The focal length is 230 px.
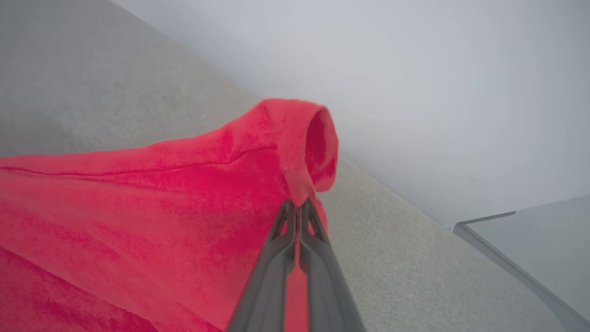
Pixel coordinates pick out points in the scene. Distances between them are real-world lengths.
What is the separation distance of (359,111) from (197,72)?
0.30 metres

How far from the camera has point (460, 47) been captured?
27.0 centimetres

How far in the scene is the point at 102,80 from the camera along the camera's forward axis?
0.34 m

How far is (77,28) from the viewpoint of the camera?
389 mm

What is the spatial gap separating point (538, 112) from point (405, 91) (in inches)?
6.53

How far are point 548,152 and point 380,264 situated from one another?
28.6 cm

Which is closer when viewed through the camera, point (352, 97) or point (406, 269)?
point (406, 269)

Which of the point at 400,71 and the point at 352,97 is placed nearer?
the point at 400,71

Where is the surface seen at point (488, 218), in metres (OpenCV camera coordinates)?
(0.396, 0.071, 0.451)

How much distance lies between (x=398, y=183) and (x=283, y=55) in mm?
377

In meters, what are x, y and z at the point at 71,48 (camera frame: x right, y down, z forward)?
(-0.390, -0.237, 0.377)

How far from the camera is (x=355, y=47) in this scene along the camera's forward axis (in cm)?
34.9

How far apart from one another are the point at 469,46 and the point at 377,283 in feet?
0.99

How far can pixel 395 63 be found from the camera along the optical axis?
33.2 cm

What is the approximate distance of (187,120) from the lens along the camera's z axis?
12.81 inches

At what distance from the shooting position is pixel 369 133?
466mm

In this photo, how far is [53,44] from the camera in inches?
15.13

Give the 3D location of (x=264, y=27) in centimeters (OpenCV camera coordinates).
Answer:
(-5.6, -29.0, 41.7)

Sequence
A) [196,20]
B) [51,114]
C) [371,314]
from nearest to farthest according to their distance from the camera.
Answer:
[371,314]
[51,114]
[196,20]

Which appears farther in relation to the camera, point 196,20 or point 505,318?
point 196,20

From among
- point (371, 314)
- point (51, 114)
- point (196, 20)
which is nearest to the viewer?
point (371, 314)

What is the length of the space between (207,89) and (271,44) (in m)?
0.17

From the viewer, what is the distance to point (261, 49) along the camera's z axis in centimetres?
46.2
